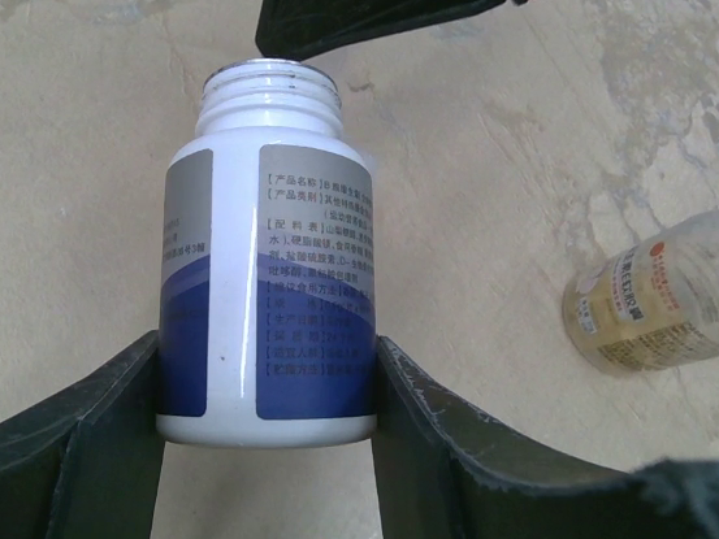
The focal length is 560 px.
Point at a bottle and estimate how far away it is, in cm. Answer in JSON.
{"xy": [265, 352], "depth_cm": 10.8}
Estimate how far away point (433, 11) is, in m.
0.14
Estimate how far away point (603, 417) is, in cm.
23.5
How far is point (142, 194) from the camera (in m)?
0.22
